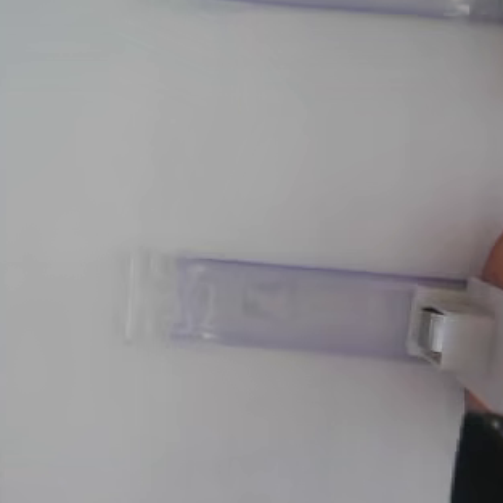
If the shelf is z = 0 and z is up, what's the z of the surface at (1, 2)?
It's 0.000 m up.
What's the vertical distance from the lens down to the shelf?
The camera is at 0.302 m.
